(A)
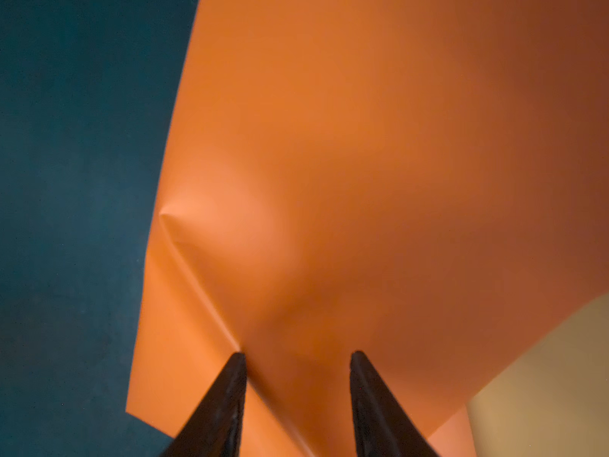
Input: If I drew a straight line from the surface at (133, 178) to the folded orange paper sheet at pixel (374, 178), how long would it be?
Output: 11.8 centimetres
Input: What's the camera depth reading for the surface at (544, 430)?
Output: 12.1 centimetres
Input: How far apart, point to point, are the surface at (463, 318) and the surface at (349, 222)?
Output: 6.7 centimetres
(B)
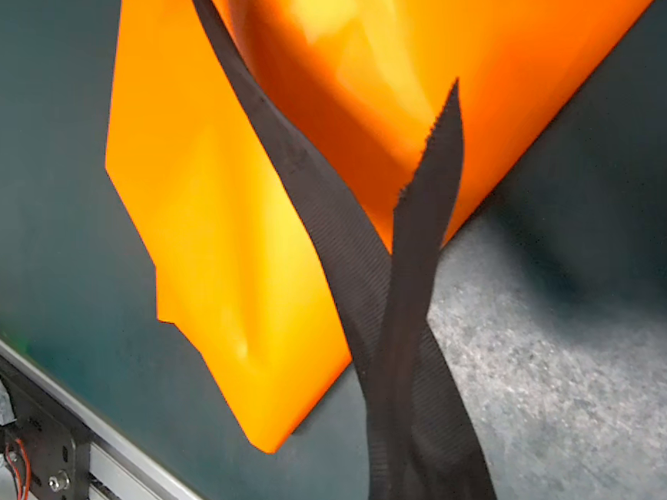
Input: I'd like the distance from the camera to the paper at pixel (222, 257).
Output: 20.0 centimetres
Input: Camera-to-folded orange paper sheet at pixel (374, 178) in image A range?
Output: 10.3 centimetres
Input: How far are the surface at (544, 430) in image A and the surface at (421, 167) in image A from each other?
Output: 12.5 centimetres
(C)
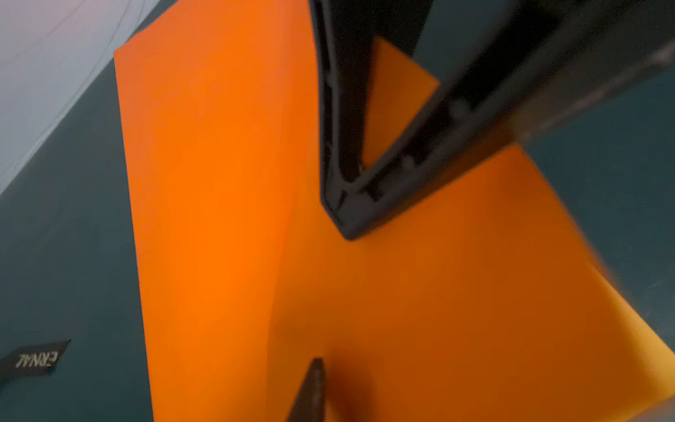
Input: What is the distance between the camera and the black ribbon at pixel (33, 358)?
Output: 31.7 centimetres
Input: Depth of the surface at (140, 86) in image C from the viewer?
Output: 39.8 centimetres
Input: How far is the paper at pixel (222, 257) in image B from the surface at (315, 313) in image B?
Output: 4.2 centimetres
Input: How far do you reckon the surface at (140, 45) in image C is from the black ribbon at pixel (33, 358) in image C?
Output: 35.6 centimetres
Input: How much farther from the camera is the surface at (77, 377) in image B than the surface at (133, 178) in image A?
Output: 21.6 centimetres
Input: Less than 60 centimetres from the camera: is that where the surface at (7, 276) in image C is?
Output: Yes
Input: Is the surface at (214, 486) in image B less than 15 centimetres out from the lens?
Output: No
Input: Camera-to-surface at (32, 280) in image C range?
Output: 36.2 centimetres
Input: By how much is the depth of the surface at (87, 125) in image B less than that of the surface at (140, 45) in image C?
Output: 14.0 centimetres
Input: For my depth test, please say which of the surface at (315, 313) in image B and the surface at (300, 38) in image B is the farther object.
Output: The surface at (315, 313) in image B
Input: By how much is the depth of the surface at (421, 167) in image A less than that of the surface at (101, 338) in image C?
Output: 18.2 centimetres
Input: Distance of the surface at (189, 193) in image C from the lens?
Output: 28.9 centimetres
